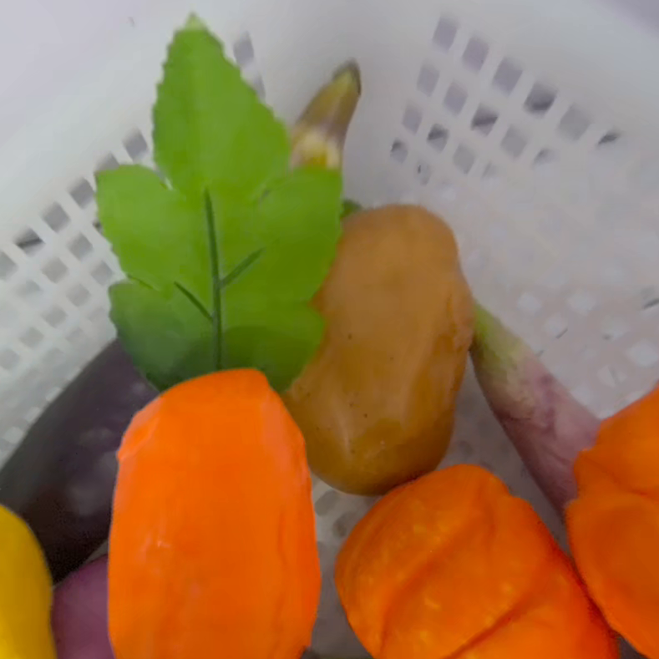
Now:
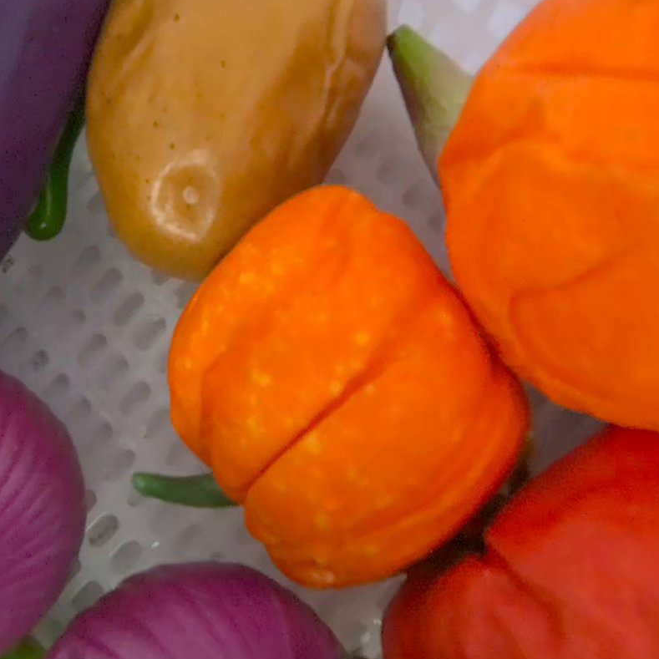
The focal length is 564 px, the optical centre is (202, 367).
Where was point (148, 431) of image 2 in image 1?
hidden
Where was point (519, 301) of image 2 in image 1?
[616, 581]
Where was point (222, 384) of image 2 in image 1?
[400, 602]
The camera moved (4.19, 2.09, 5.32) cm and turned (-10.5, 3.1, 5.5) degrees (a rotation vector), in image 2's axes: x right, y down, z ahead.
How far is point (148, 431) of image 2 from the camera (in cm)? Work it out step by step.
In image 1: hidden, so can't triangulate
Estimated depth ≈ 16.0 cm
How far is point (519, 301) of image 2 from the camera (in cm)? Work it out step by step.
In image 1: (616, 581)
Lens distortion: small, but non-square pixels can throw off triangulation
Estimated depth ≈ 8.3 cm
